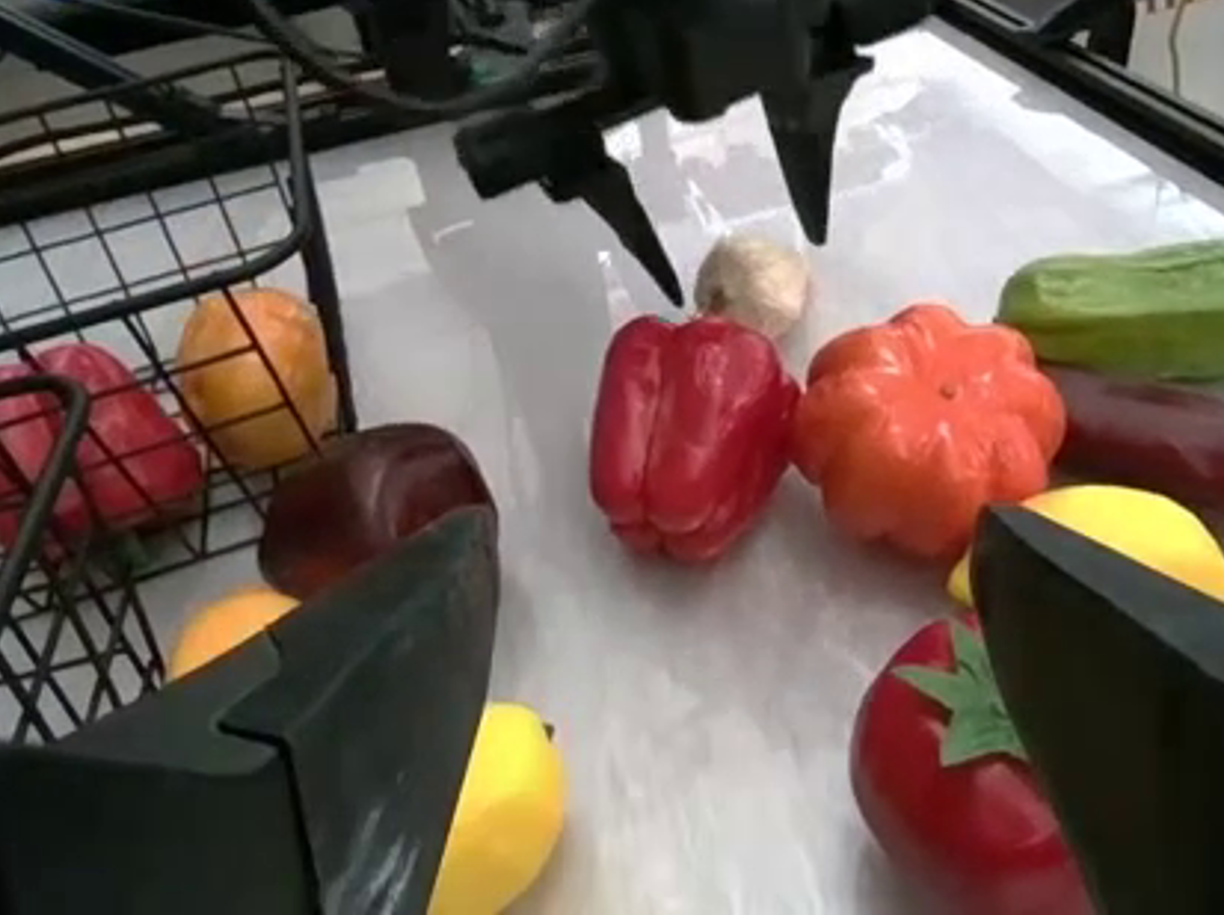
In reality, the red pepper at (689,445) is 0.06 metres wide.
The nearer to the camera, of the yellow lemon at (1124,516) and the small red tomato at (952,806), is the small red tomato.
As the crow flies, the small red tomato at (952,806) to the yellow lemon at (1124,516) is 0.11 metres.
